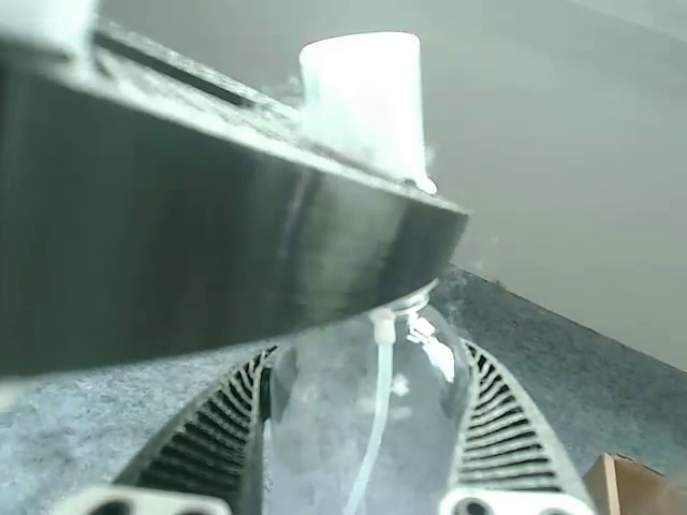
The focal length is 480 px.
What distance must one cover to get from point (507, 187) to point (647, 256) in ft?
0.434

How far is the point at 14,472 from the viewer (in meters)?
0.204

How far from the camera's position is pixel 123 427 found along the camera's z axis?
0.779ft

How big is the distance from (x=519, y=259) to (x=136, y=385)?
1.130 ft

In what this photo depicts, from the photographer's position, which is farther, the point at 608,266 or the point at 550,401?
the point at 608,266

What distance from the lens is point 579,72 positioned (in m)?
0.387

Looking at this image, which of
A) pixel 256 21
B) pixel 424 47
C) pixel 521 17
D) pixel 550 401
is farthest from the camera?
pixel 256 21

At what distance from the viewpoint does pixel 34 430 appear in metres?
0.223

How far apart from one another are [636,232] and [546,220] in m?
0.071

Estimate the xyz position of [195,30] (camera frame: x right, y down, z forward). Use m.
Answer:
(-0.165, -0.235, 0.502)

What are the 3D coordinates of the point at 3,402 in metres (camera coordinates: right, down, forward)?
(-0.167, 0.069, 0.229)

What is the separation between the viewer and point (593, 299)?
449 mm

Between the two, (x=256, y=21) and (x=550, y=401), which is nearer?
(x=550, y=401)

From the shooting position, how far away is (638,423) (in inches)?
14.12

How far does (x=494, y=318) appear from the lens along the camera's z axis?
42.4 cm

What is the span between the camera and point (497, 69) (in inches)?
16.10

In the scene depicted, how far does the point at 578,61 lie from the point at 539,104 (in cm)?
4.1
